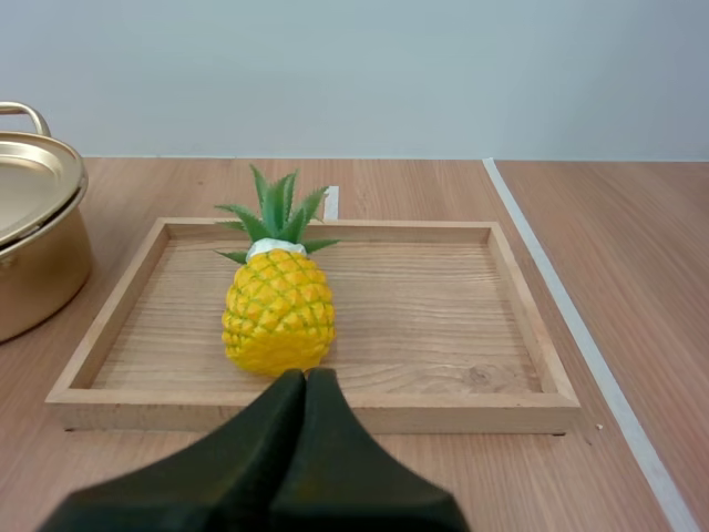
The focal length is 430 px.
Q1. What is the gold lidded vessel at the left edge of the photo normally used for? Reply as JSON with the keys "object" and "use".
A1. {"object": "pot", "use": "cooking food"}

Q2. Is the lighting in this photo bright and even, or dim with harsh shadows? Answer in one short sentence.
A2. The lighting is bright and fairly even.

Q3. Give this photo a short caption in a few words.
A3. Pineapple on a wooden tray

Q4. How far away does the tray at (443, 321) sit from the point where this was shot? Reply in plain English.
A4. I'd say 26.9cm.

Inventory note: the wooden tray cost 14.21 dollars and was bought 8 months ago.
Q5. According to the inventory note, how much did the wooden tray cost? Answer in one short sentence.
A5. The wooden tray cost 14.21 dollars.

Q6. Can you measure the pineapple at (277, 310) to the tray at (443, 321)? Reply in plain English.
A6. roughly 11.4cm

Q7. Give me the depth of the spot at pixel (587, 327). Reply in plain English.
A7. It's roughly 27.8cm from the lens.

